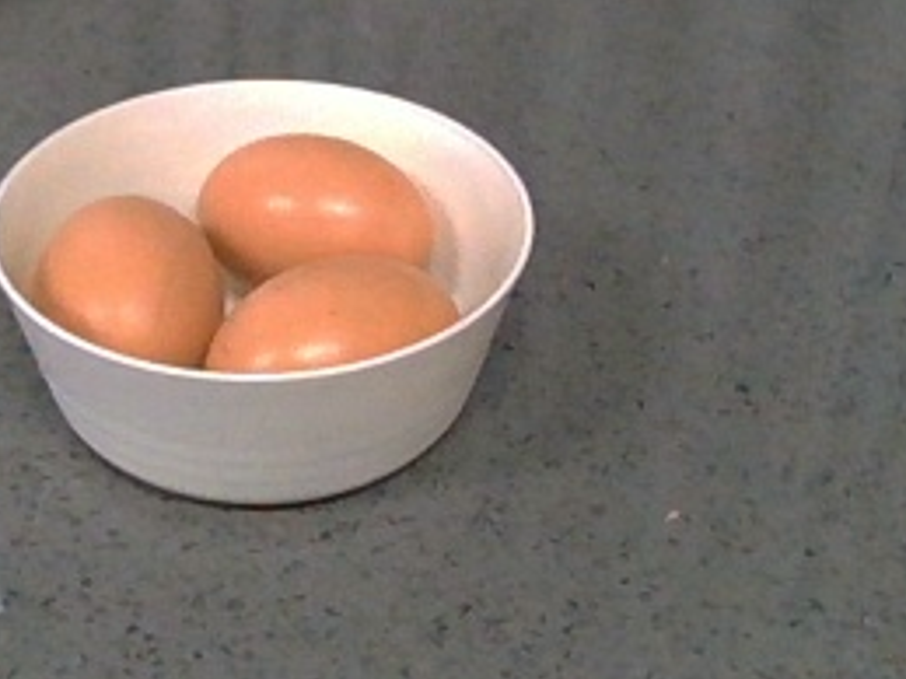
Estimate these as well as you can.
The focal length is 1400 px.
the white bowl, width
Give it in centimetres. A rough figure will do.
11
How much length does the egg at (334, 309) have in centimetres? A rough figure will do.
5
